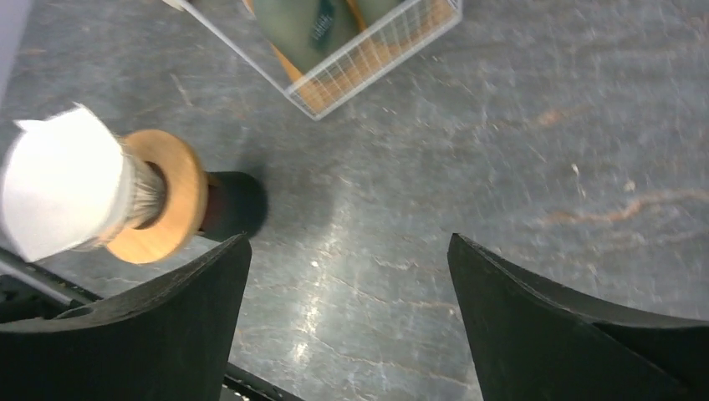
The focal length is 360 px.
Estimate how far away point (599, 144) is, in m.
0.34
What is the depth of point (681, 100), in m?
0.33
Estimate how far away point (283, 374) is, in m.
0.42
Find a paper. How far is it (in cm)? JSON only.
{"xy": [65, 166], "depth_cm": 24.0}
